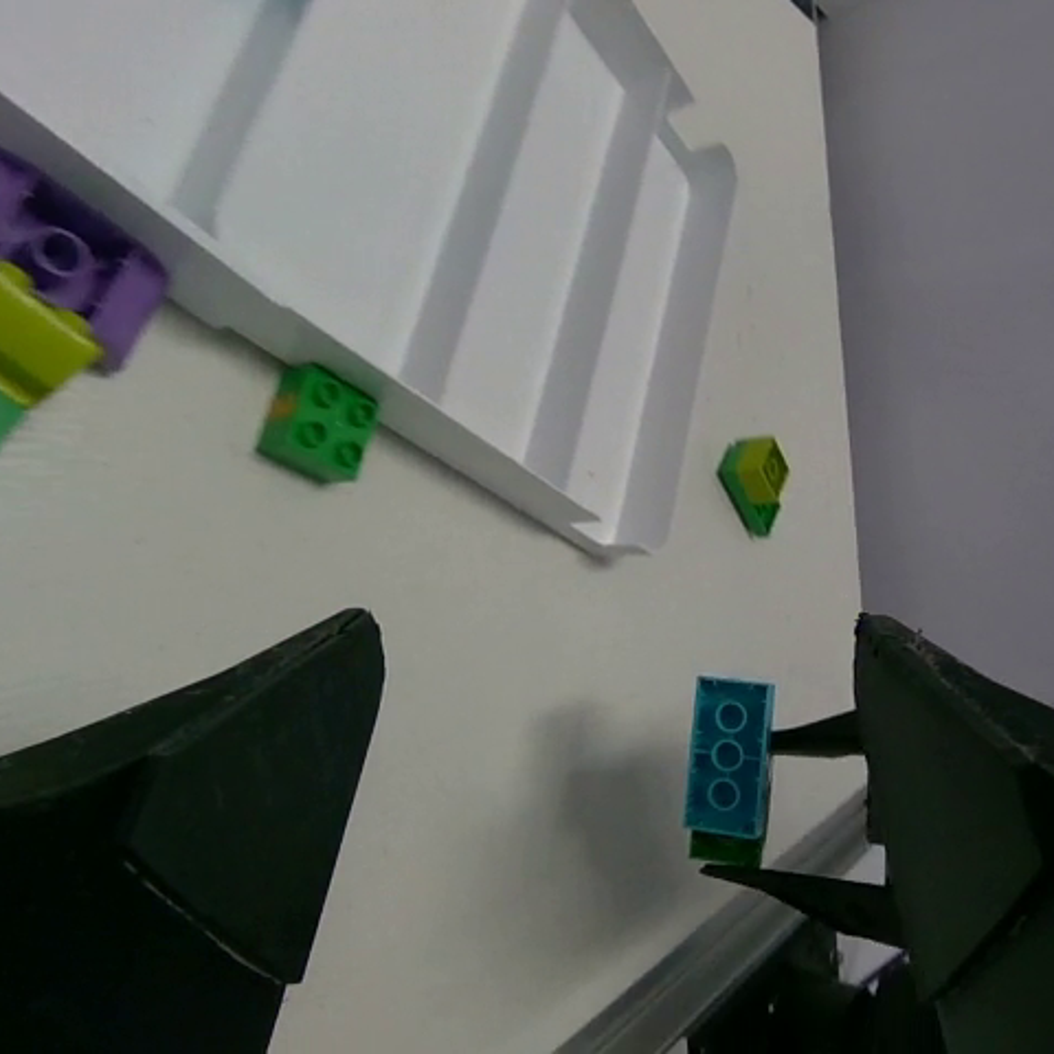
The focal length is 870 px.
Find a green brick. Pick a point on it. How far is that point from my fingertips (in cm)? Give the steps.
Where the fingertips would meet: at (613, 632), depth ~ 14.9 cm
Green brick: at (321, 422), depth ~ 30.1 cm
Forward = object depth - fingertip depth = 30.1 - 14.9 = 15.2 cm
Right of the fingertips ~ -10.8 cm
Down from the fingertips ~ -5.6 cm
Straight-line distance = sqrt(forward**2 + right**2 + down**2) = sqrt(15.2**2 + (-10.8)**2 + (-5.6)**2) = 19.5 cm
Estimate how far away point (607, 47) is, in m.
0.465
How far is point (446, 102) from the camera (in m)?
0.378
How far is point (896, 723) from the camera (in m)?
0.121
